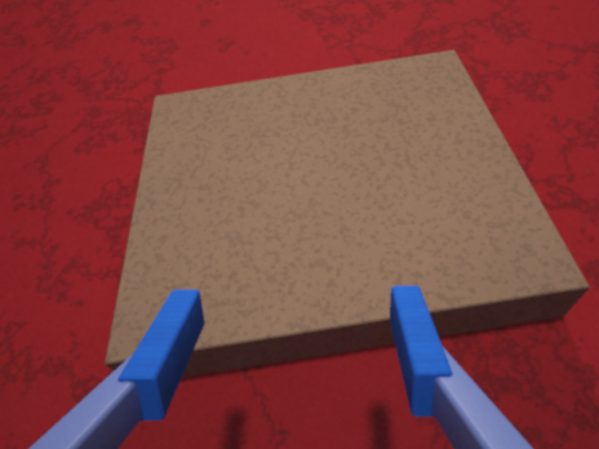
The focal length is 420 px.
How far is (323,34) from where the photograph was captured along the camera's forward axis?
426 mm

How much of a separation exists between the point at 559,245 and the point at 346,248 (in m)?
0.111

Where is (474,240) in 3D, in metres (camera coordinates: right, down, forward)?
(0.094, 0.008, 0.222)

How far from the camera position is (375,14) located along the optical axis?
1.429 ft

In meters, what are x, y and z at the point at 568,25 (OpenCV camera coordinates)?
(0.256, -0.190, 0.383)

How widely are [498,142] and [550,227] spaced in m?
0.068

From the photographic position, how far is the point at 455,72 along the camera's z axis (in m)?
0.307

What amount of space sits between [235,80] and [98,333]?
0.817 feet

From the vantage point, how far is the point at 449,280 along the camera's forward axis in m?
0.211

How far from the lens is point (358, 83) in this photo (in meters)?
0.314

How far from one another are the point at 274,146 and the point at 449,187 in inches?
4.63

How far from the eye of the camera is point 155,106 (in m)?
0.329

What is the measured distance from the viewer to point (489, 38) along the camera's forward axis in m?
0.386

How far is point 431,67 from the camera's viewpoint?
0.314 meters

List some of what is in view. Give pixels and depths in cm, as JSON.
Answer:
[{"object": "box", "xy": [335, 214], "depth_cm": 24.5}]
